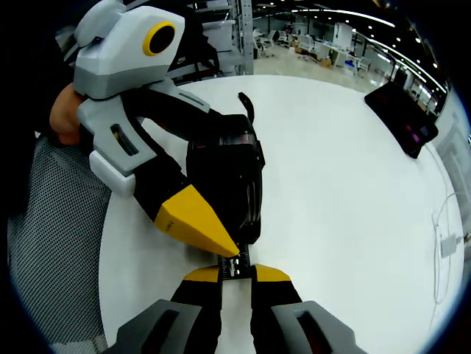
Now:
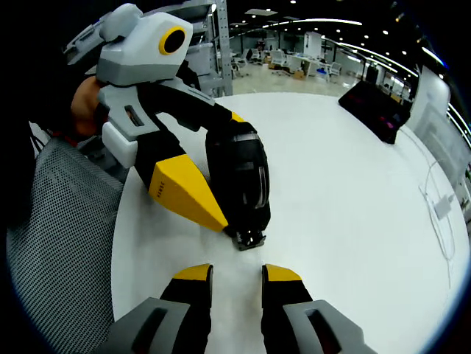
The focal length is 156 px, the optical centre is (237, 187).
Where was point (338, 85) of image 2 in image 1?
[365, 80]
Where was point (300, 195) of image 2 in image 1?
[300, 207]
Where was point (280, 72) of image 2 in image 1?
[306, 57]
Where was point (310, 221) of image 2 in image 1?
[303, 241]
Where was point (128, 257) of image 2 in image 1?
[115, 244]
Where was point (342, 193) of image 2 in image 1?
[349, 212]
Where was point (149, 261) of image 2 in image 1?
[133, 253]
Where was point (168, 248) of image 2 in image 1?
[150, 243]
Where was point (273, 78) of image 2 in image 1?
[299, 62]
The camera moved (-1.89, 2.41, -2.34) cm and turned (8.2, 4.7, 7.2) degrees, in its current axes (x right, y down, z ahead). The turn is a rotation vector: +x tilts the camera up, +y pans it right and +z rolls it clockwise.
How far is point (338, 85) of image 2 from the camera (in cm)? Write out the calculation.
Same point in image 1: (365, 80)
Lens distortion: too large to triangulate
Estimated depth ≈ 278.4 cm
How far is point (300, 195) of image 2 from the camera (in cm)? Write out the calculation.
Same point in image 1: (300, 207)
Lens distortion: too large to triangulate
Estimated depth ≈ 17.0 cm
